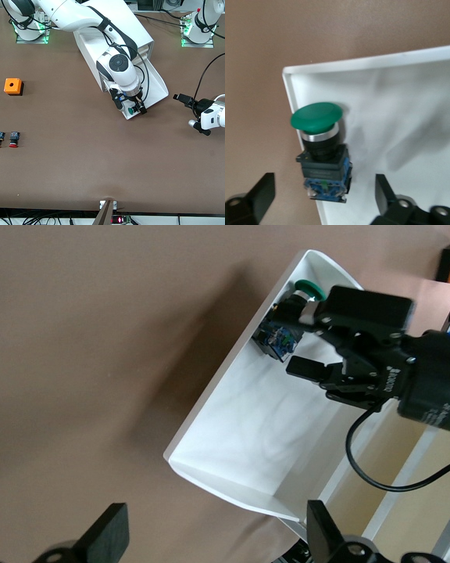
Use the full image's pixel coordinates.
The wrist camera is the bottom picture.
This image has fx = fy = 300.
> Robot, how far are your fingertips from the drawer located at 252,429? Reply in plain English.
Distance from the fingertips to the drawer located at 252,429: 22.4 centimetres.
